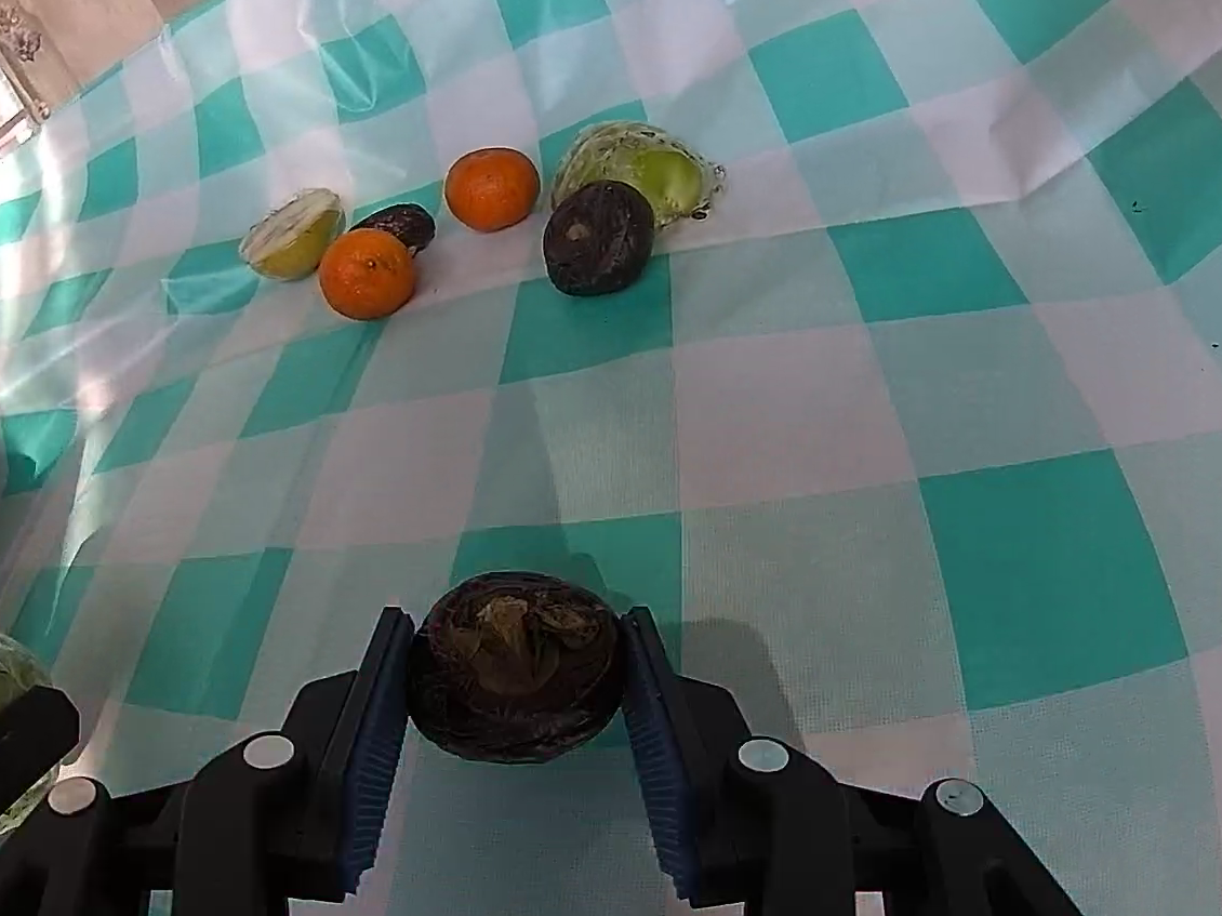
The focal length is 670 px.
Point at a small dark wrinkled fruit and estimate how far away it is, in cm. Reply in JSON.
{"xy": [515, 684], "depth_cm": 10.2}
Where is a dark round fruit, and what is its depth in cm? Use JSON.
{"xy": [599, 240], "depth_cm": 21.0}
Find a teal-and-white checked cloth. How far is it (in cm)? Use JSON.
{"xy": [1039, 548], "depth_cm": 11.0}
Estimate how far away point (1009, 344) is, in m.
0.146
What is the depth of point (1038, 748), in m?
0.087
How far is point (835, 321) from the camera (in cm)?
17.5
